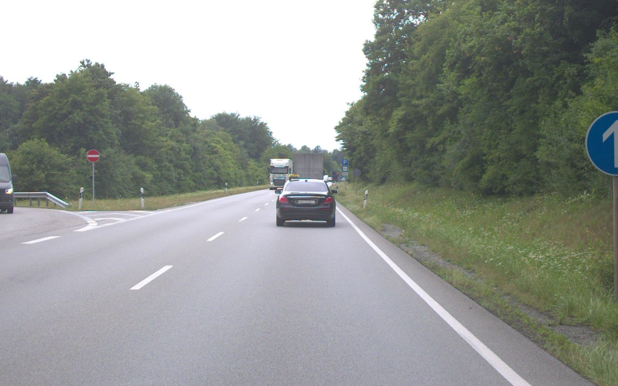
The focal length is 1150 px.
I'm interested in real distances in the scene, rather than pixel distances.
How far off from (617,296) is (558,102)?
20.6 metres

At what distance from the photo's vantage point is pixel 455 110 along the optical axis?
175 ft

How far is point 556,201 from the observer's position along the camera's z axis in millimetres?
30877

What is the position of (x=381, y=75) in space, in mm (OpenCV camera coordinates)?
(4023, -6544, 64050)

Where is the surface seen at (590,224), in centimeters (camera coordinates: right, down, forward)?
(609, 69, 2488)

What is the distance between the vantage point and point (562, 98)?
1280 inches

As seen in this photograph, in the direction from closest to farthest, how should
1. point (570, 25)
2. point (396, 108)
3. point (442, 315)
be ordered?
point (442, 315)
point (570, 25)
point (396, 108)

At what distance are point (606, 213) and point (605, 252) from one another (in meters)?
4.61

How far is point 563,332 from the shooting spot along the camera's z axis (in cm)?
1109

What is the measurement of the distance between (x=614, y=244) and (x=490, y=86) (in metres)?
24.6

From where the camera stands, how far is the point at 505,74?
129 feet

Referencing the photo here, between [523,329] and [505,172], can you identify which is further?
[505,172]

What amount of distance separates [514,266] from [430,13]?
4851cm

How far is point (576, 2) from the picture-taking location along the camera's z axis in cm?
3306

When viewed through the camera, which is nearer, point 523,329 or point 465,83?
point 523,329

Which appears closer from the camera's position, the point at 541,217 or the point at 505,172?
the point at 541,217

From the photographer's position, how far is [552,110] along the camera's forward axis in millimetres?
33023

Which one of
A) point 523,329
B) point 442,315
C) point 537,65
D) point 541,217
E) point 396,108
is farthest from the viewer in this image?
point 396,108

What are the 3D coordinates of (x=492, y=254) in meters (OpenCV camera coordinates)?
(3.31, 1.10, 20.75)

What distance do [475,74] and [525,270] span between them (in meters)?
24.3

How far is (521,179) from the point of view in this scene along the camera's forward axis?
36.4m

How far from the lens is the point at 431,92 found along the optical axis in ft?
176

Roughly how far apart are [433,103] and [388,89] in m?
16.2
